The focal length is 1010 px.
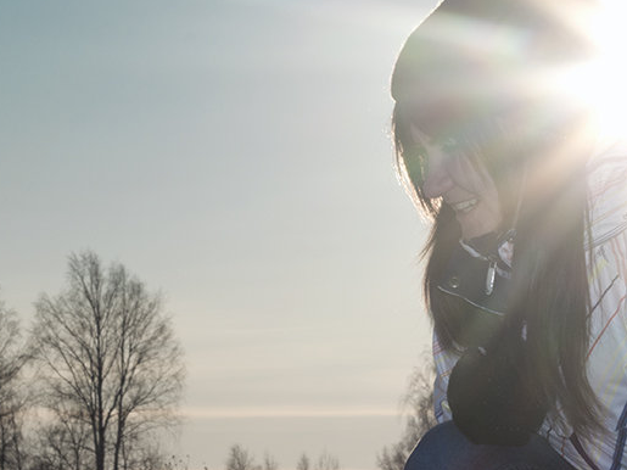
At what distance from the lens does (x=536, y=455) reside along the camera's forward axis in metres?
2.26

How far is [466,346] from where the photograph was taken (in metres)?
2.31

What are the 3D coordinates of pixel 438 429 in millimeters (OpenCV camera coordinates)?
(293, 456, 2374)

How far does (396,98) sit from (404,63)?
78 mm

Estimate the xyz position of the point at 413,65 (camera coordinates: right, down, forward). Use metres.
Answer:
(0.21, -0.36, 2.23)

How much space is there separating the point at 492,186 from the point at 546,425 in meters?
0.56

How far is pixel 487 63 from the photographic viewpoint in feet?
7.05

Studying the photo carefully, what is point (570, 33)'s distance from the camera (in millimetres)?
2126

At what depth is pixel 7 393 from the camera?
30031 millimetres

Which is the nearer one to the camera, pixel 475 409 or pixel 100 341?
pixel 475 409

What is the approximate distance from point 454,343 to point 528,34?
0.71 metres

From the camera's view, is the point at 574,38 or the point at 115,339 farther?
the point at 115,339

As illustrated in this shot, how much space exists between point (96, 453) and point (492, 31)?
2876cm

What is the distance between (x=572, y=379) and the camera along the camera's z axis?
206 centimetres

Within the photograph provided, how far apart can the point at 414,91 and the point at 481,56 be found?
0.16 metres

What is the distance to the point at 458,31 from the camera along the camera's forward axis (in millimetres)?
2187

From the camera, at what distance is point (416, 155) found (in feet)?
7.60

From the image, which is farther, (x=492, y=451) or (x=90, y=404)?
(x=90, y=404)

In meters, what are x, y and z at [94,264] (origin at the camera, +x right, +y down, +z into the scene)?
(-6.77, 0.92, 30.93)

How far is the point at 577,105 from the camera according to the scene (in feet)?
6.82

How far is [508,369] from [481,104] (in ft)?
1.82
